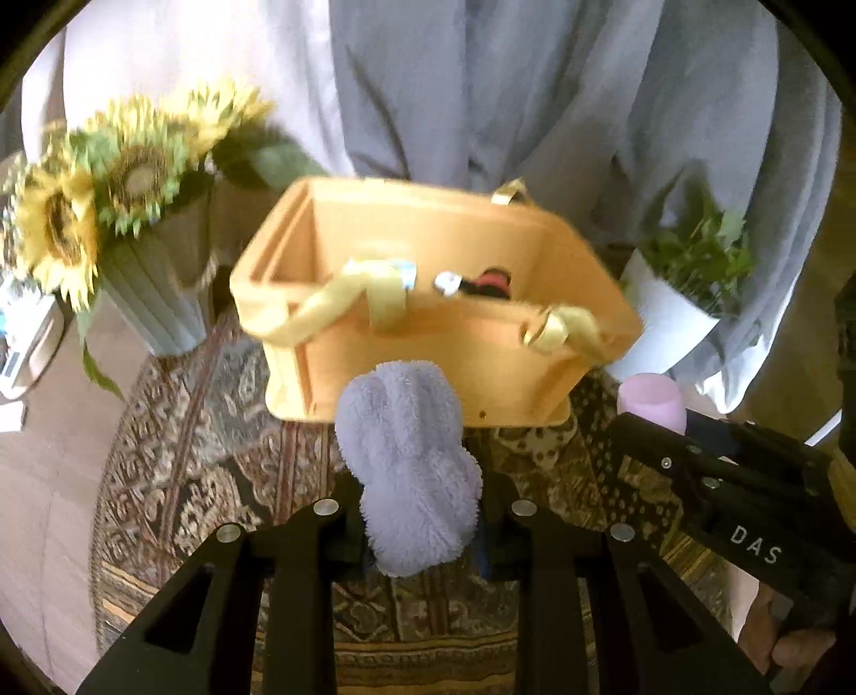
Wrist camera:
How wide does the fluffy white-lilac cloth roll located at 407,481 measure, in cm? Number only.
3
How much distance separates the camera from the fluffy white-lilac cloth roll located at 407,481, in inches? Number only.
3
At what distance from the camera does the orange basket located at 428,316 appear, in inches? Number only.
7
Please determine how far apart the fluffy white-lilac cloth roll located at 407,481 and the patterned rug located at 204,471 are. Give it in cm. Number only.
24
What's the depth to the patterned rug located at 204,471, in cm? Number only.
22
